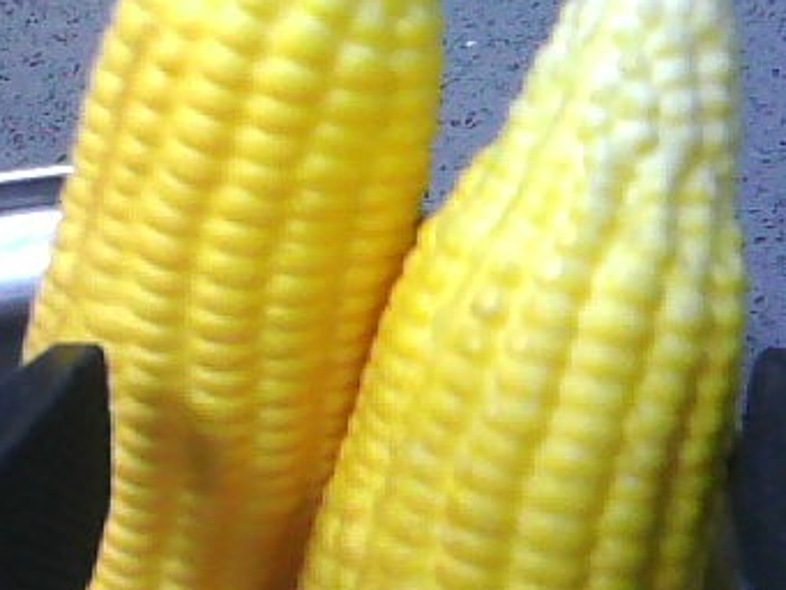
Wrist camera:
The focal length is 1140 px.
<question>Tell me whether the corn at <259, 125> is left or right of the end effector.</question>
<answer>left</answer>
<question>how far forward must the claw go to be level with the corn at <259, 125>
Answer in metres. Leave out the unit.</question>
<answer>0.006</answer>
